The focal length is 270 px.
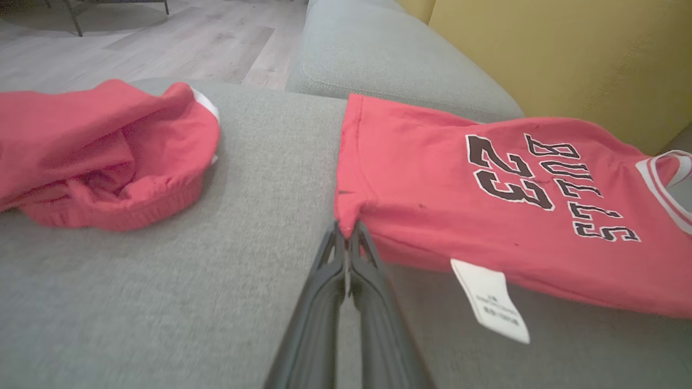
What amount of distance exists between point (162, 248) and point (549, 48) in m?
0.858

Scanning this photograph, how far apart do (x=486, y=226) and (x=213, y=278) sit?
185 millimetres

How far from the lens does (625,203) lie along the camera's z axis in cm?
23.6

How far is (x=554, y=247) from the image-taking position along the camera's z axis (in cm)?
18.9

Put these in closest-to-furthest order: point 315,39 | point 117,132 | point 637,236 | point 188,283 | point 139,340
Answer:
point 139,340 < point 188,283 < point 117,132 < point 637,236 < point 315,39

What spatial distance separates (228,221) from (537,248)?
0.712 feet

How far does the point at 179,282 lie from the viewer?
0.151 m

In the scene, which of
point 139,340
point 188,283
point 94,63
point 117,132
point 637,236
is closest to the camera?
point 139,340

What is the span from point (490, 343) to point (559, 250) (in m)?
0.091

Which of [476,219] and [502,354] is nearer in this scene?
[502,354]

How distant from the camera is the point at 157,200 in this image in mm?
162

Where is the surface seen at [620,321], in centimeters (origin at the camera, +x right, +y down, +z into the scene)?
(20.1, 8.4, 18.1)

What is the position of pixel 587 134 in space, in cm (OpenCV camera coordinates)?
(29.9, -8.9, 31.5)

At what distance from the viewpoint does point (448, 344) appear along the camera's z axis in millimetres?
153

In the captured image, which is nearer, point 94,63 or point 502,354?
point 502,354

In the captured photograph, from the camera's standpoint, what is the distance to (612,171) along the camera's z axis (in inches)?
10.51

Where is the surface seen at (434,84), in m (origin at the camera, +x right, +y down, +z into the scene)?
(0.192, -0.266, 0.570)

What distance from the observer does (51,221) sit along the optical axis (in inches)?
6.13

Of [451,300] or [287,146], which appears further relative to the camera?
[287,146]

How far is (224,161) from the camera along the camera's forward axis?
8.95 inches

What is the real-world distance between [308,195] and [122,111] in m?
0.137

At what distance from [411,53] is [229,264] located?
68.8 cm

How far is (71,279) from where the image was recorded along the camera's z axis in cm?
14.3
